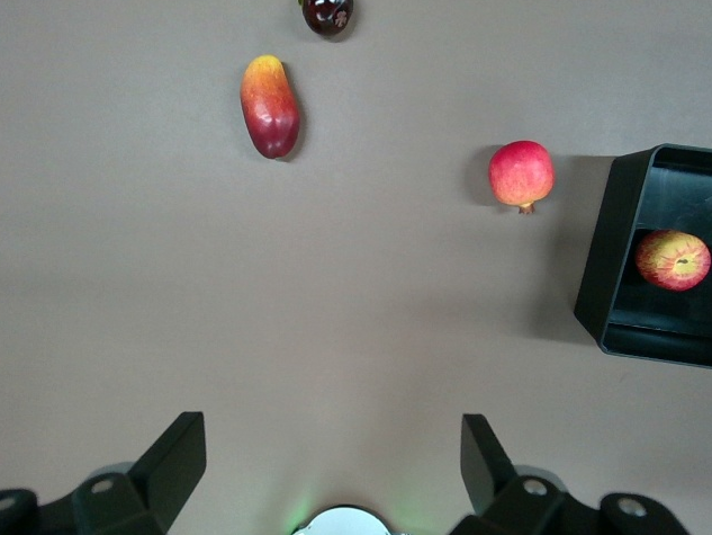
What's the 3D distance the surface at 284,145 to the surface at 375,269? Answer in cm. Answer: 20.5 cm
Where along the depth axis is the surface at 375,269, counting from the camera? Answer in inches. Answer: 24.1 in
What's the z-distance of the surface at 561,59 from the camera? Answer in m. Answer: 0.534 m
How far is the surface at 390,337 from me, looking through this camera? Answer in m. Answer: 0.633 m
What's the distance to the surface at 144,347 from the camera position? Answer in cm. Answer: 66.9 cm
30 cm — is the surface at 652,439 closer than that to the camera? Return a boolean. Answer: false
